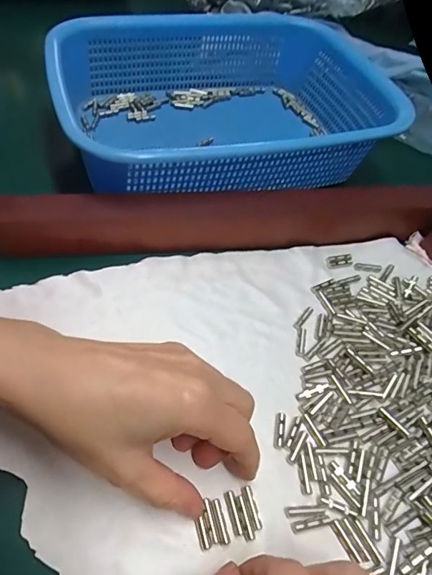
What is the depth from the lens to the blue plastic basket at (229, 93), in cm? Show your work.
Edges: (53, 102), (412, 102)
True size across the view ≈ 33.1 cm
Apparent size = 412 - 53 = 359 px
Focal length ≈ 400 px
Depth = focal length * true size / apparent size = 400 * 33.1 / 359 = 36.9 cm
